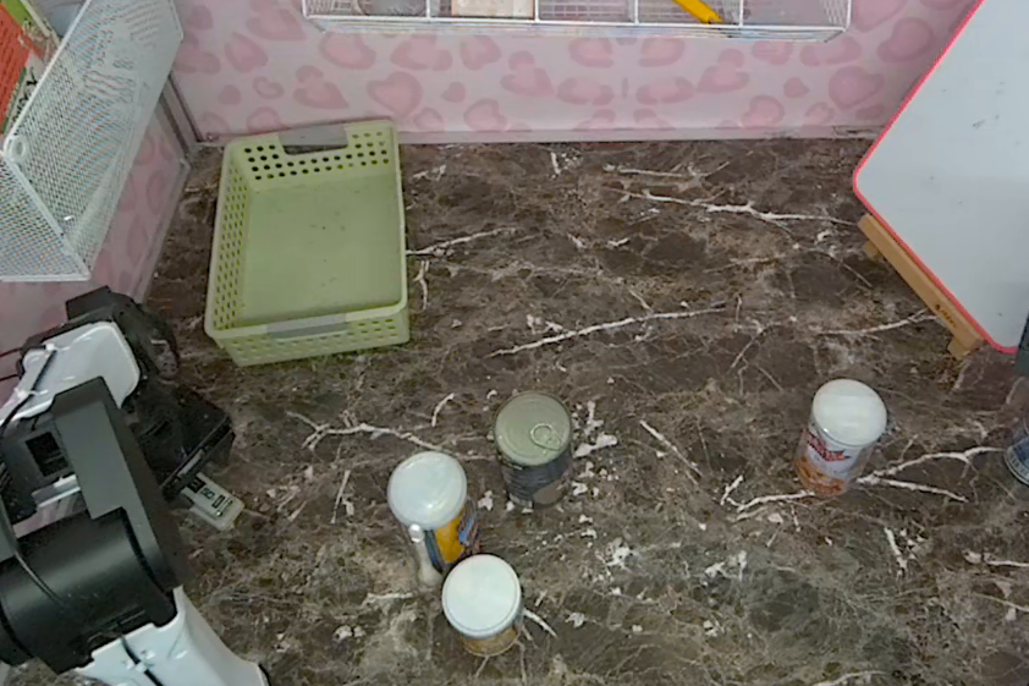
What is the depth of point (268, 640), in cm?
83.3
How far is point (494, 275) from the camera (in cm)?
109.3
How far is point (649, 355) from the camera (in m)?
1.019
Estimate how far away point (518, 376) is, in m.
1.004
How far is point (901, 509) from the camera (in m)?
0.907
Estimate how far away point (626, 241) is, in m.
1.124
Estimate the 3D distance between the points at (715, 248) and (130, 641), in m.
0.761
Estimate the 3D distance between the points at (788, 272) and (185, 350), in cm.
70.3
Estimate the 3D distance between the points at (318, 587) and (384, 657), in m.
0.094
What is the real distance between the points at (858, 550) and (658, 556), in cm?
19.3
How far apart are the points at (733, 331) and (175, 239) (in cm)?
69.5
